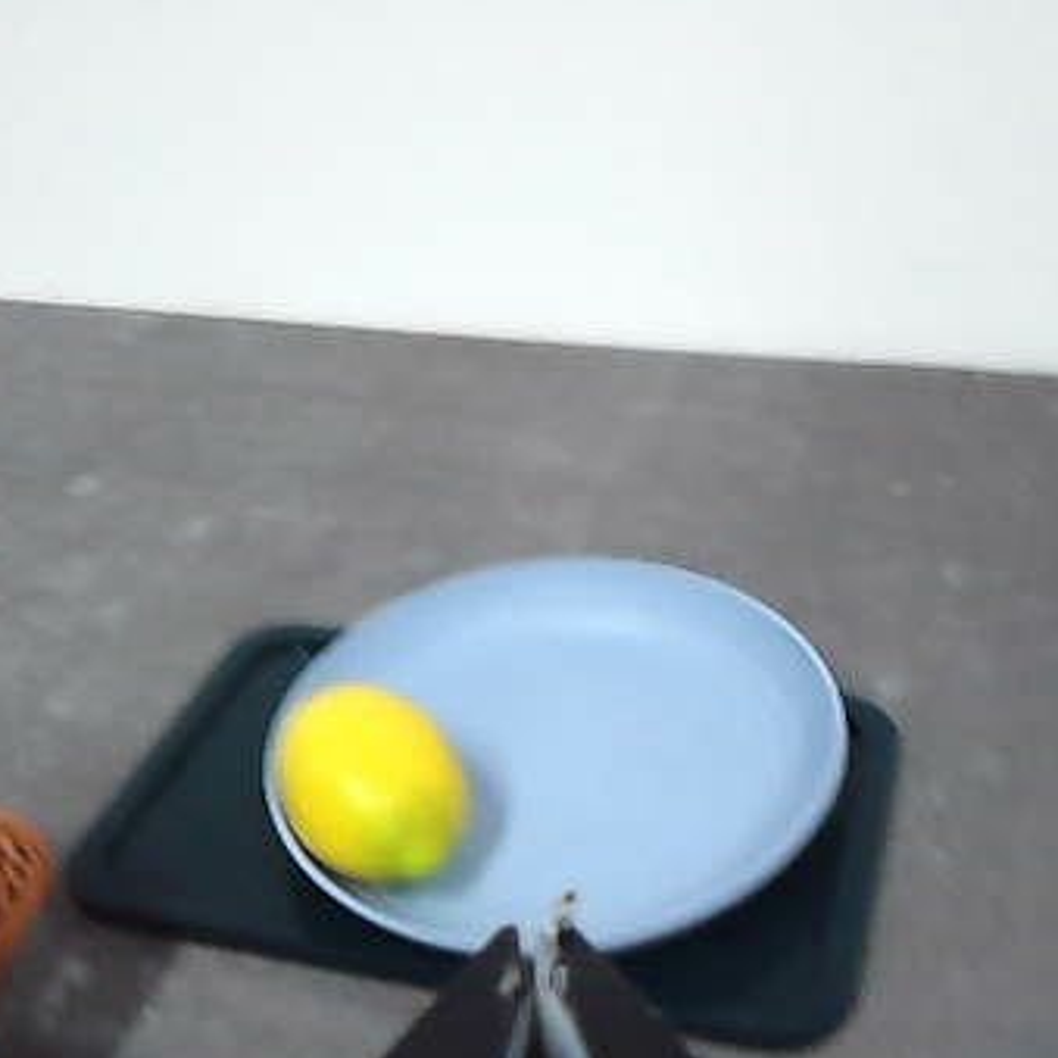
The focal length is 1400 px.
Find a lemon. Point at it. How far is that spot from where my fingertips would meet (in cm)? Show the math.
Where the fingertips would meet: pixel (535, 963), depth: about 13.4 cm
Lemon: pixel (369, 775), depth: about 44.0 cm
Forward = object depth - fingertip depth = 44.0 - 13.4 = 30.6 cm
Right of the fingertips: about -5.2 cm
Down from the fingertips: about 0.0 cm
Distance = sqrt(forward^2 + right^2 + down^2) = sqrt(30.6^2 + (-5.2)^2 + 0.0^2) = 31.0 cm
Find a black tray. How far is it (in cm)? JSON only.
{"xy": [182, 853], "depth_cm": 49.0}
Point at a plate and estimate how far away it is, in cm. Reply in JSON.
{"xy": [641, 719], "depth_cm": 51.8}
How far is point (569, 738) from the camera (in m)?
0.52
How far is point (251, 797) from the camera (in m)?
0.51
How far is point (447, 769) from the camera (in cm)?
45.6
